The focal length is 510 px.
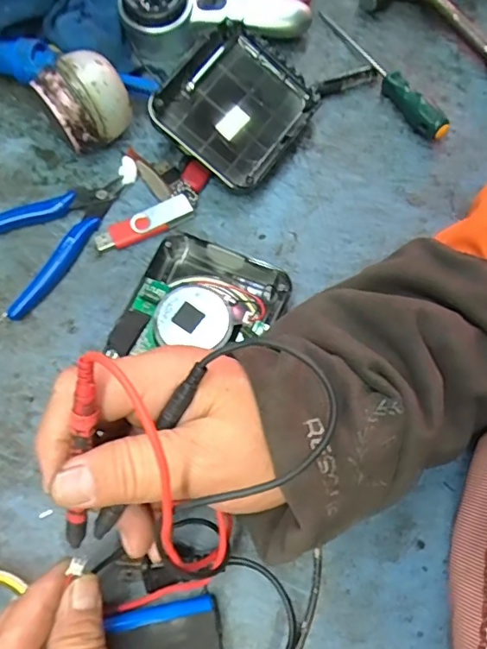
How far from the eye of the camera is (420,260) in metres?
0.282

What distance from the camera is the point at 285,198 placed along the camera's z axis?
390 mm

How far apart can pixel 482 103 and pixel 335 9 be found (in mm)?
159

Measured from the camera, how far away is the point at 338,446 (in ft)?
0.715

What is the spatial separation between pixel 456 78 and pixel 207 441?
398 millimetres

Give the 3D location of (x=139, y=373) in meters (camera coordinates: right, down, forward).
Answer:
(-0.044, 0.020, 0.215)

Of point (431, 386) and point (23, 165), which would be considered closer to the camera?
point (431, 386)

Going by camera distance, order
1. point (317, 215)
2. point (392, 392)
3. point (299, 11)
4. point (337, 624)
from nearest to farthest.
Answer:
point (392, 392) < point (337, 624) < point (317, 215) < point (299, 11)

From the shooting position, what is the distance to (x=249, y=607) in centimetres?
29.5

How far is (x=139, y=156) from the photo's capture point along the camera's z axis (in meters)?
0.397

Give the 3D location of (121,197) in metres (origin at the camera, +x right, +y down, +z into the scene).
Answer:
(-0.093, -0.097, 0.389)

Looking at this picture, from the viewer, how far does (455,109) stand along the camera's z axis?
42.6 cm

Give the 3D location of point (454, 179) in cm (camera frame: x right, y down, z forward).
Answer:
(16.2, -11.1, 39.3)

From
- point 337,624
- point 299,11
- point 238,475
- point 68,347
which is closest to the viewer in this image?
point 238,475

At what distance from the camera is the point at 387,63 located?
0.443 meters

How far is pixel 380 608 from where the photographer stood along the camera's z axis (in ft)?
0.966

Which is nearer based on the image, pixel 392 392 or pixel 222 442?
pixel 222 442

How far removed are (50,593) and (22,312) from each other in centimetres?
18.8

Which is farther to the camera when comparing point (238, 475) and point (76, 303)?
point (76, 303)

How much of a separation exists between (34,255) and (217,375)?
221 mm

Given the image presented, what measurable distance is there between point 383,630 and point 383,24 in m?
0.483

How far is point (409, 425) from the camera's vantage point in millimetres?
232

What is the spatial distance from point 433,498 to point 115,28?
0.434 metres
